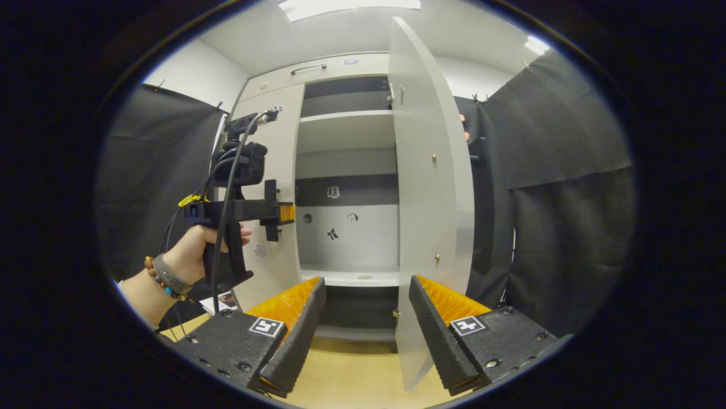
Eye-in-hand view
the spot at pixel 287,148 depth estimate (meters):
0.36
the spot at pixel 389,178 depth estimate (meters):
0.59
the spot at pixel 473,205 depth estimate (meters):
0.10
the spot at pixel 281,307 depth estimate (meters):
0.09
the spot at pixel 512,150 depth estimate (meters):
0.69
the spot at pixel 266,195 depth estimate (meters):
0.33
